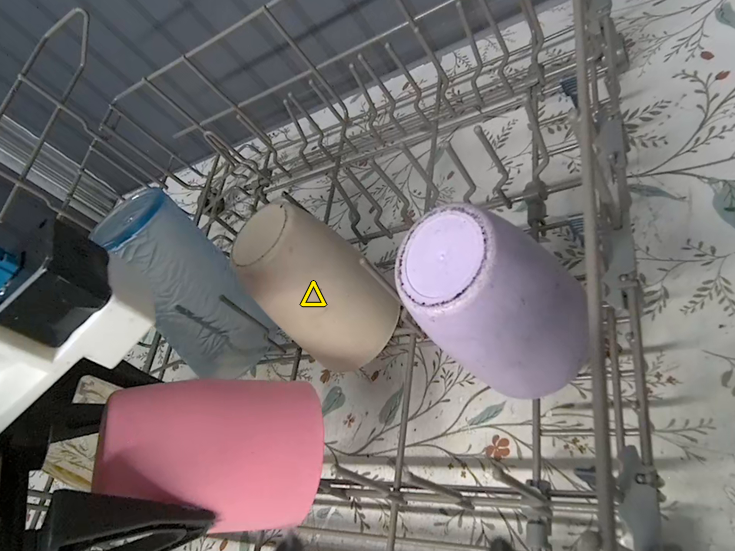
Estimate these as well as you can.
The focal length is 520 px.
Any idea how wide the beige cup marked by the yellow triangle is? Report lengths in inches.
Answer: ~2.6 in
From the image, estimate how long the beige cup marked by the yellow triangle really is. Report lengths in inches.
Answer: ~4.7 in
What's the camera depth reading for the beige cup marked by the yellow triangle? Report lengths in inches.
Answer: ~12.6 in
